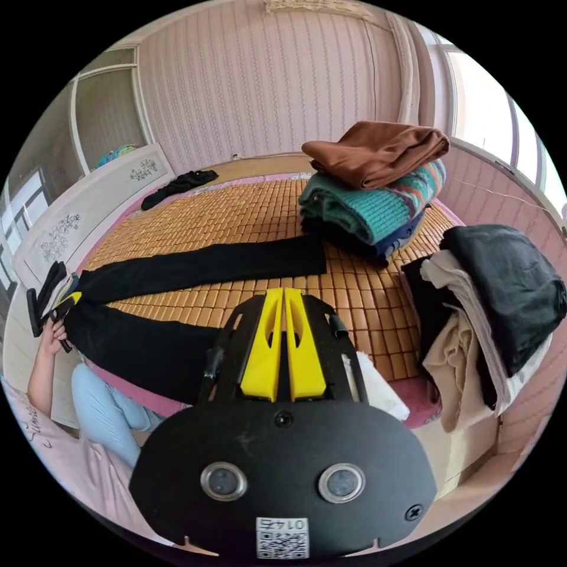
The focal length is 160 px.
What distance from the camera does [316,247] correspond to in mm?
351

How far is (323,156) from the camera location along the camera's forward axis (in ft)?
0.865

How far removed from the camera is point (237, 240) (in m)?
0.411

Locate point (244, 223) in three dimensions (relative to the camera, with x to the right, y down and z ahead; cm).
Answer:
(-12.0, -19.4, 46.2)

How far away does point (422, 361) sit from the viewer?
0.507 ft

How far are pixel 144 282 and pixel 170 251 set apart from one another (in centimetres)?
13.0

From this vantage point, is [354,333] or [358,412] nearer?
[358,412]

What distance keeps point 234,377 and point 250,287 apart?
25.3 centimetres

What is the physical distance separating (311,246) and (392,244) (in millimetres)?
170

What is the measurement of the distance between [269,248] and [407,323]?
31.3 cm

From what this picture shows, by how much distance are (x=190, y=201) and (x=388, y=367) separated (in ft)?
3.237

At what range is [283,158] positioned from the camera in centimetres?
109.8

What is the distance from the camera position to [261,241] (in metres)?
0.398

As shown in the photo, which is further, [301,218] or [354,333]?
[301,218]

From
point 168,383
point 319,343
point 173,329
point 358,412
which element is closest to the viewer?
point 358,412

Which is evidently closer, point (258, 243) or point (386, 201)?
point (386, 201)

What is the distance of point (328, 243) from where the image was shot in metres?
0.361

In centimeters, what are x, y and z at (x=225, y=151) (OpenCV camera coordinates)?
(-61.5, -140.7, 129.1)

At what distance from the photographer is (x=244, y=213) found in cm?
50.6

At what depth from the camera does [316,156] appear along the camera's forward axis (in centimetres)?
28.8

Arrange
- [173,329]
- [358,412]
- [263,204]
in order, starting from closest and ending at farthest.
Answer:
1. [358,412]
2. [173,329]
3. [263,204]

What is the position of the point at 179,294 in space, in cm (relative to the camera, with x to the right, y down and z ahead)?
(-22.9, 1.3, 31.8)

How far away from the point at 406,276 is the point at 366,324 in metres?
0.112
